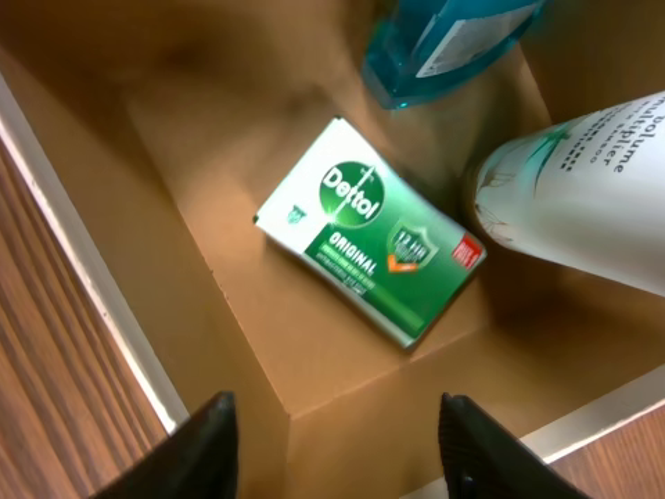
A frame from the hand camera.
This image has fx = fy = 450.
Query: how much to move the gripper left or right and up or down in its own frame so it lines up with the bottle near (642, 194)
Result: Move the gripper 2.5 in right and 1.6 in up.
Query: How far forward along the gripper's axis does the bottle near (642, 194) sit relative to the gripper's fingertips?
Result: Something like 0.8 in.
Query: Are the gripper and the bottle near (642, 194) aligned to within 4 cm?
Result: no
